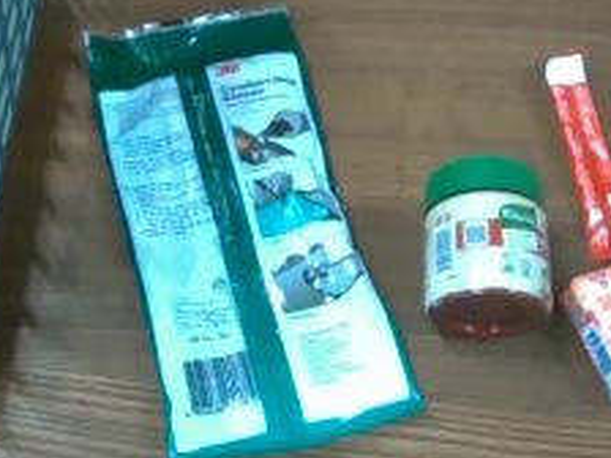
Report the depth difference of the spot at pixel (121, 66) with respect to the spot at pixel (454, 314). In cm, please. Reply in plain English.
Around 8.7 cm, I think.
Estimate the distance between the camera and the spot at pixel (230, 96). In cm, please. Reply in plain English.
About 55.7 cm from the camera.
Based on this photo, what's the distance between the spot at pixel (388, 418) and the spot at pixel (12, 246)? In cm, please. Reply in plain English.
Approximately 24.0 cm.
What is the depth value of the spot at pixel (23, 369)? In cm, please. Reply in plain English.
It's roughly 48.2 cm from the lens.
